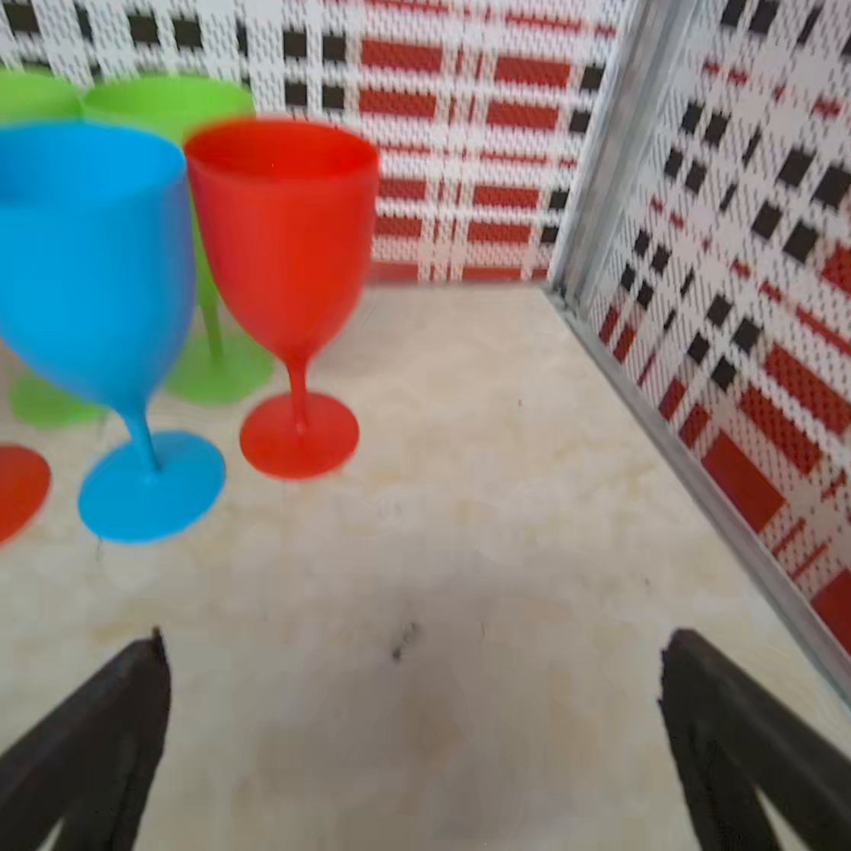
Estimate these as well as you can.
Measured along the approach axis, the fingertips are short of the stem at <136, 420> by 15.5 centimeters.
The lateral offset of the green goblet at <171, 106> from the gripper fingertips is 13.6 centimeters to the left.
The camera is separated from the green goblet at <171, 106> by 28.9 centimeters.
Relative to my fingers, the stem at <136, 420> is on my left.
